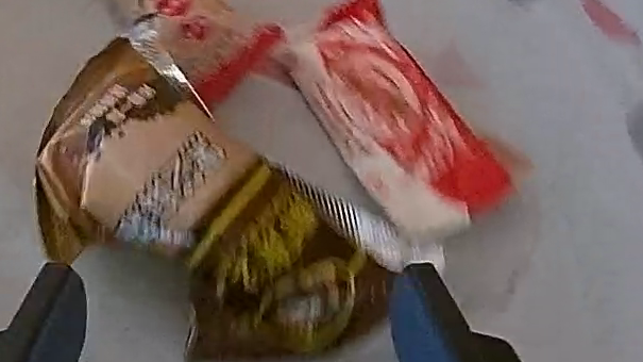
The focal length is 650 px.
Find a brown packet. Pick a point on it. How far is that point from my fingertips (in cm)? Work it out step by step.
Where the fingertips would meet: pixel (242, 279), depth ≈ 12.9 cm
Brown packet: pixel (294, 267), depth ≈ 16.1 cm
Ahead = object depth − fingertip depth = 16.1 − 12.9 = 3.2 cm
Right of the fingertips ≈ 1.3 cm
Down from the fingertips ≈ 0.6 cm
Straight-line distance = √(ahead² + right² + down²) = √(3.2² + 1.3² + 0.6²) = 3.5 cm
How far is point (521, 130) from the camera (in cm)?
23.2
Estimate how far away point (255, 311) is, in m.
0.16
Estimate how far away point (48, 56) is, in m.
0.22
